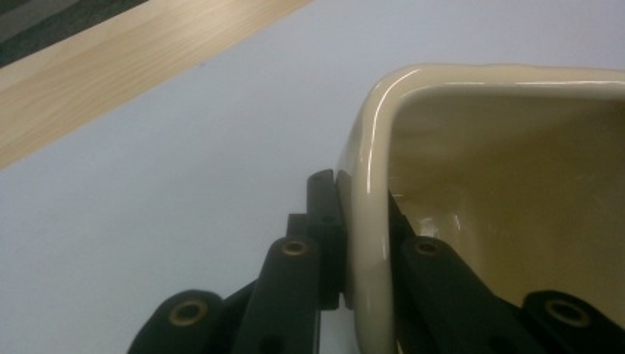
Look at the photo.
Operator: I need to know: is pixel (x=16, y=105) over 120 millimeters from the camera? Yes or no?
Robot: yes
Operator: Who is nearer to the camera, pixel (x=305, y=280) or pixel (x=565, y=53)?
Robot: Should be pixel (x=305, y=280).
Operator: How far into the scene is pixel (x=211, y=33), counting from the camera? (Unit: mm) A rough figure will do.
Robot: I'd say 261 millimeters.
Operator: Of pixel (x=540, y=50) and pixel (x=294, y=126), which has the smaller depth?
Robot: Pixel (x=294, y=126) is closest.
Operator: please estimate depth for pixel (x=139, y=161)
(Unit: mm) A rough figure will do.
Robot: I'd estimate 195 millimeters.
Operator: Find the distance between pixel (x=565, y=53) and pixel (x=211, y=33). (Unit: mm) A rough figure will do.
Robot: The distance is about 280 millimeters.
